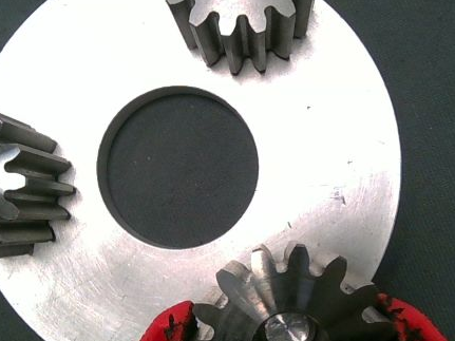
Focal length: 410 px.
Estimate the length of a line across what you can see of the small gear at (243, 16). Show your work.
Real size ≈ 3.9 cm
Endpoints: (174, 16), (309, 16)
Size in pixels = 309 - 174 = 135 px
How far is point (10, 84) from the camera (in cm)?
13.1
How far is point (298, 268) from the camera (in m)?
0.082
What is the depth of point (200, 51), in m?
0.122
